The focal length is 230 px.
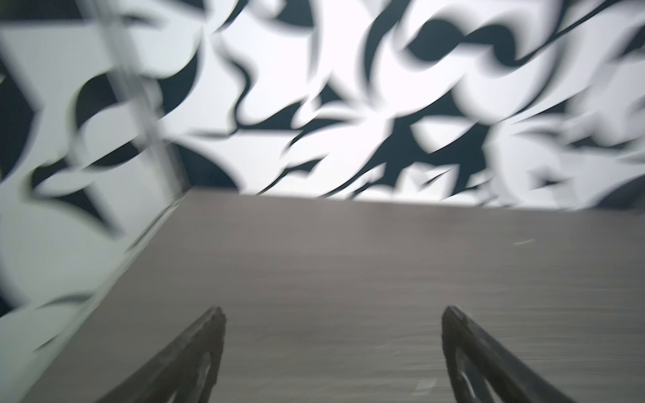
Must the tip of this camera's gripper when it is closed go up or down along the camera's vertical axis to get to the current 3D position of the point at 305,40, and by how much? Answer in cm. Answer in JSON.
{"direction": "up", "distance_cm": 30.5}

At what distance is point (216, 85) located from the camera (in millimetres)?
440

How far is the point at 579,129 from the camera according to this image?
49.0cm

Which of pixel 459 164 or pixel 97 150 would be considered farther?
pixel 459 164

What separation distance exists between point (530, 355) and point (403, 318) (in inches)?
6.42

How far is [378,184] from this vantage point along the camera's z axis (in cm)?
55.5

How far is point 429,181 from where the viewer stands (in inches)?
21.72

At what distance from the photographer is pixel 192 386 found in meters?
0.078

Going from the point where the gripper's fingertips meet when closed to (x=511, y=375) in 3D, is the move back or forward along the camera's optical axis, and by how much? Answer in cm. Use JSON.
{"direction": "back", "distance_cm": 3.4}

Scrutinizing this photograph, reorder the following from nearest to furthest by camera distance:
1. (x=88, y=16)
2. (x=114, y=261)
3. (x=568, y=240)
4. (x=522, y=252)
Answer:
1. (x=88, y=16)
2. (x=114, y=261)
3. (x=522, y=252)
4. (x=568, y=240)

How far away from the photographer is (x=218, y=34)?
0.397m

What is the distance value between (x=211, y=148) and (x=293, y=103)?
0.695 ft

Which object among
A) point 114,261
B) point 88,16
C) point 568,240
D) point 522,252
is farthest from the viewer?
point 568,240

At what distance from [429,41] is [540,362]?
18.93 inches

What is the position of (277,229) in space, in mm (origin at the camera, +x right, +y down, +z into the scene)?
(-104, 69, 442)

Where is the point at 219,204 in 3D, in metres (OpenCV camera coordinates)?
(-0.240, 0.025, 0.487)

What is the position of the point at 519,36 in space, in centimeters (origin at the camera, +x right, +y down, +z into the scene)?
(33.5, -25.9, 39.9)

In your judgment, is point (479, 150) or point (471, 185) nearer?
point (479, 150)

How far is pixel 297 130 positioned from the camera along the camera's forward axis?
1.597ft

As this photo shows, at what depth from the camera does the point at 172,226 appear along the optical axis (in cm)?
43.1

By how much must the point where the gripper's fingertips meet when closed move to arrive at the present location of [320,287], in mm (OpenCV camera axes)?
(-14, 88, 256)

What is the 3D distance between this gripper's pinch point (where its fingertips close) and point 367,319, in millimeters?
256

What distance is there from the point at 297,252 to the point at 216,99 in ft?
1.075

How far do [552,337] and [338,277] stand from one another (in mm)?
308

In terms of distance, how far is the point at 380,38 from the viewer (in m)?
0.401

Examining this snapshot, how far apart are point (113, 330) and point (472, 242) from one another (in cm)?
58.9
